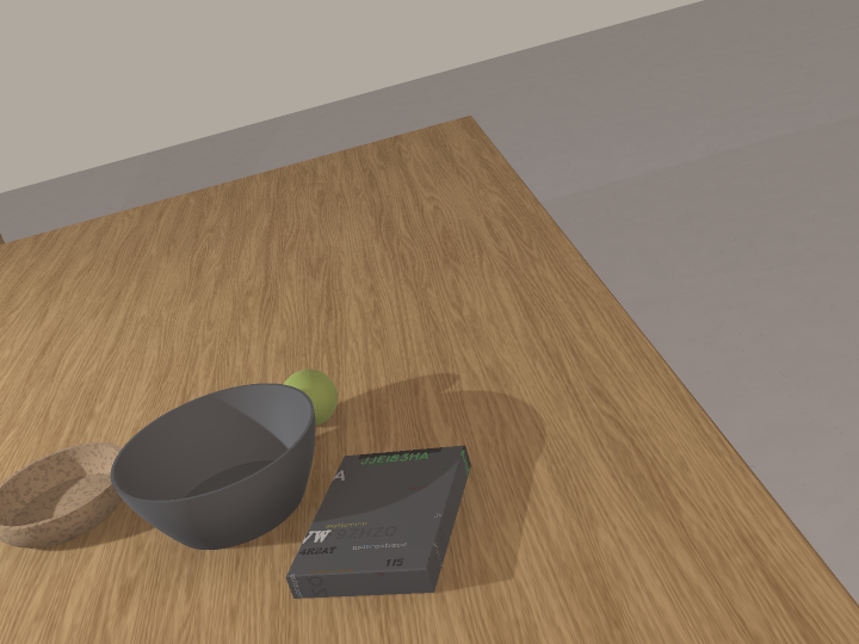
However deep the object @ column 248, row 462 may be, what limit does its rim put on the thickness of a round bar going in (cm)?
12 cm
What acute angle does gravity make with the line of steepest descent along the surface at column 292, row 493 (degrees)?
27°
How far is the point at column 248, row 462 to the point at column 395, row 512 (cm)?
15 cm
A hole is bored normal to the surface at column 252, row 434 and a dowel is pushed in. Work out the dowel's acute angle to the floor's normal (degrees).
64°
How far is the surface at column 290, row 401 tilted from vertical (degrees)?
14°
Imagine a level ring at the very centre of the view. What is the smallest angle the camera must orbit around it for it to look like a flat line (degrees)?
24°
